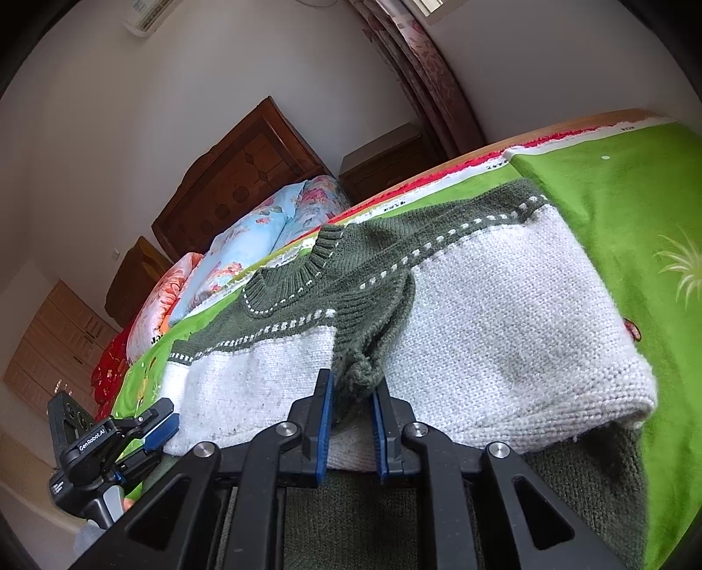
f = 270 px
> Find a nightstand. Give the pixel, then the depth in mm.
(x=386, y=157), 1186 mm
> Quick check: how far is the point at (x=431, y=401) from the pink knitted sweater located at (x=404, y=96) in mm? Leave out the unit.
No pink knitted sweater visible
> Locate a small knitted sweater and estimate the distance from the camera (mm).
(x=504, y=307), 105 mm
